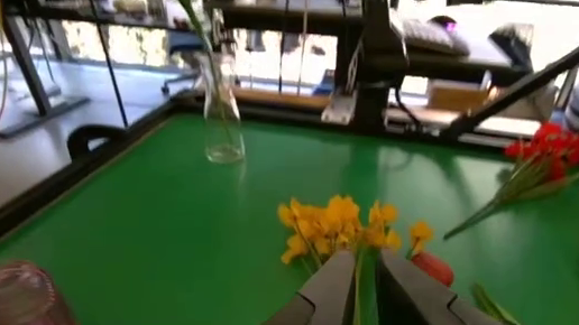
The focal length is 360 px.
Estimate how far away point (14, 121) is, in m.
2.363
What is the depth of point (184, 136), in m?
0.589
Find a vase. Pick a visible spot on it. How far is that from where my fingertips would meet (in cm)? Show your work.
Where the fingertips would meet: at (358, 266), depth: about 11.0 cm
Vase: at (222, 124), depth: about 50.5 cm
Ahead = object depth - fingertip depth = 50.5 - 11.0 = 39.5 cm
Right of the fingertips: about -15.2 cm
Down from the fingertips: about -12.8 cm
Distance = sqrt(ahead^2 + right^2 + down^2) = sqrt(39.5^2 + (-15.2)^2 + (-12.8)^2) = 44.2 cm
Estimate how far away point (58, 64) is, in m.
3.326
